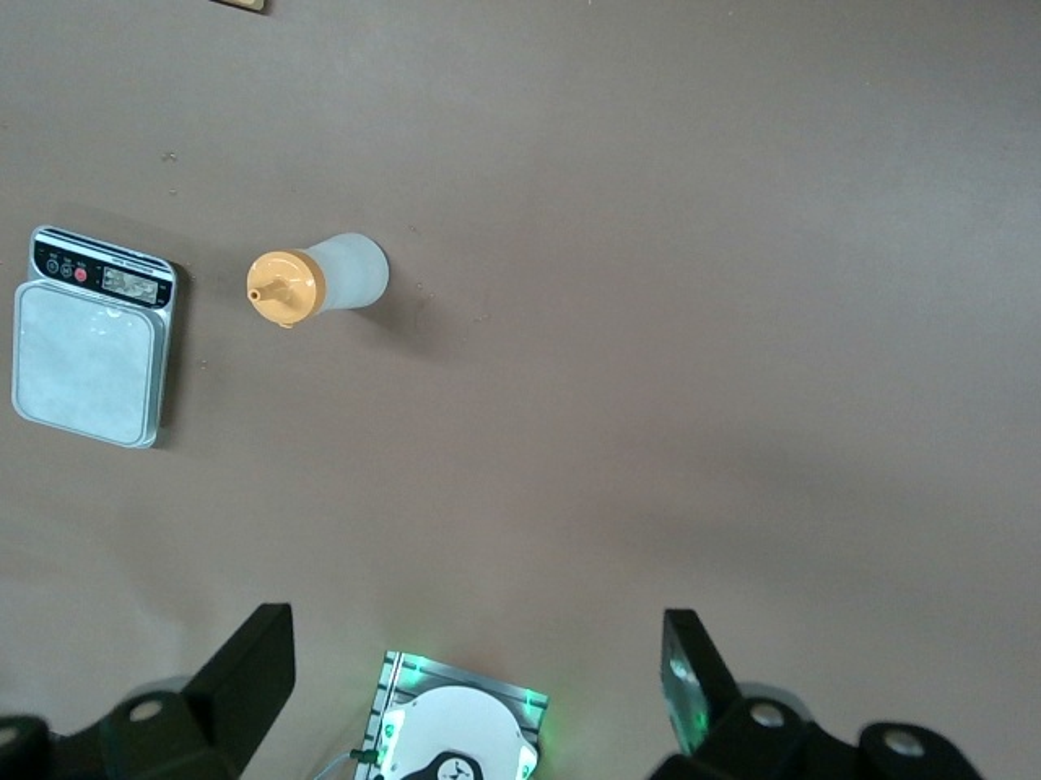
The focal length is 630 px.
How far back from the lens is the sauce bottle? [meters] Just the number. 0.455
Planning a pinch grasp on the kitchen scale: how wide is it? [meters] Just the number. 0.155
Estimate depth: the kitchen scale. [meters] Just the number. 0.612
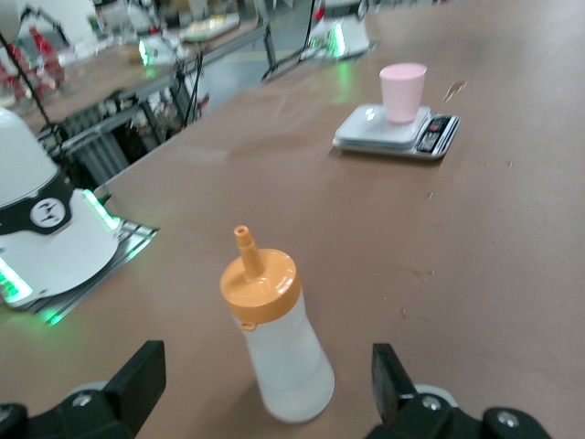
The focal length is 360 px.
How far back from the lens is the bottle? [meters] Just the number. 0.253
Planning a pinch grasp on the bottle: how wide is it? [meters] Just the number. 0.047
